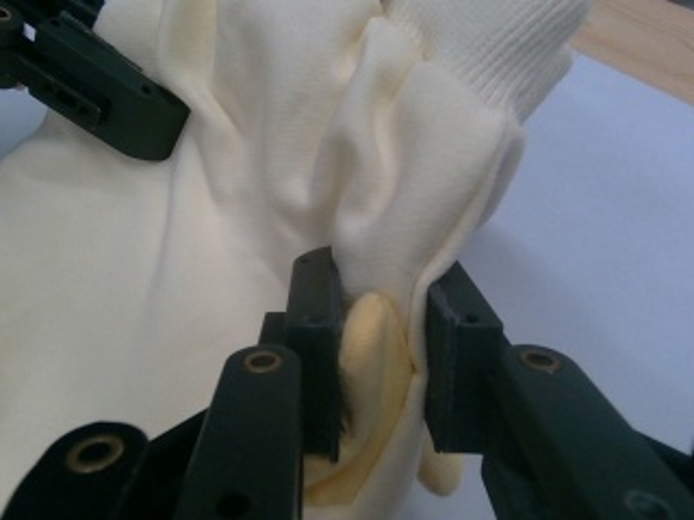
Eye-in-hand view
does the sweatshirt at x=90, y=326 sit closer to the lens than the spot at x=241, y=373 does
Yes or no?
No.
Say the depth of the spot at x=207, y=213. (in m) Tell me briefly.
Seen from the camera, the spot at x=207, y=213 lies at a depth of 0.127 metres.
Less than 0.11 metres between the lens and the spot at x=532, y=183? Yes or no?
No.
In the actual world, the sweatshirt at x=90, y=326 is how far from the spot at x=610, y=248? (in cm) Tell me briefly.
The distance from the sweatshirt at x=90, y=326 to the spot at x=610, y=248 is 18.3 centimetres.
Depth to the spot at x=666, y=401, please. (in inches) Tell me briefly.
In this image, the depth of the spot at x=666, y=401 is roughly 6.0 inches.
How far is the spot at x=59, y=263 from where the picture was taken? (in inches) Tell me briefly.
The spot at x=59, y=263 sits 6.1 inches from the camera.
